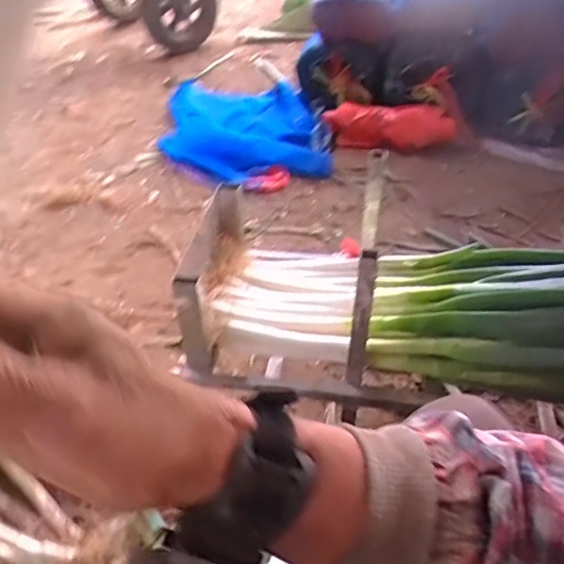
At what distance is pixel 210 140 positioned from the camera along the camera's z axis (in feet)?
5.211

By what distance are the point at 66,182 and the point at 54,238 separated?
0.663 feet

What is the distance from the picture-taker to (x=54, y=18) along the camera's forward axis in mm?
2392

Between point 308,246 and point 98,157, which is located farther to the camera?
point 98,157

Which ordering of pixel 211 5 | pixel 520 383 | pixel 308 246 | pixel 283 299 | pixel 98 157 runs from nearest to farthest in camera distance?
pixel 520 383
pixel 283 299
pixel 308 246
pixel 98 157
pixel 211 5

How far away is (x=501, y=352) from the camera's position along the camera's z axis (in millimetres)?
731

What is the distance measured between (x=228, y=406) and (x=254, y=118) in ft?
4.893

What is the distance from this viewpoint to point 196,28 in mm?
2075

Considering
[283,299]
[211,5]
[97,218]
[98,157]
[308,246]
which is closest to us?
[283,299]

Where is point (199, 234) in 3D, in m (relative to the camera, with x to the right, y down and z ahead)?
(-0.128, -0.074, 0.862)

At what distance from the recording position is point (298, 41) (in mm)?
1928

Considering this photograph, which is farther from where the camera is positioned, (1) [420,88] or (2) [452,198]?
(1) [420,88]

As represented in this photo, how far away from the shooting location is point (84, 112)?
179.1 centimetres

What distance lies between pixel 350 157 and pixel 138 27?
4.083ft

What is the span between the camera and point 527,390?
755 mm

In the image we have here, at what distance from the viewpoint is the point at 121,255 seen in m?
1.298

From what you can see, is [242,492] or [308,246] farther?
[308,246]

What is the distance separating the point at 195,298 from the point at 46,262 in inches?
26.30

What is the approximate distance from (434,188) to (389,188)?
0.341ft

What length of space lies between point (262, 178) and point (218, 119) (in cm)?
36.1

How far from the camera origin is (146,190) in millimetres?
1445

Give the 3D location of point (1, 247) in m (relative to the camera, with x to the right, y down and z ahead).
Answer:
(-0.673, -0.083, 1.336)

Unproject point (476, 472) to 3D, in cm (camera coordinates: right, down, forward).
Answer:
(8.6, 8.3, 24.5)
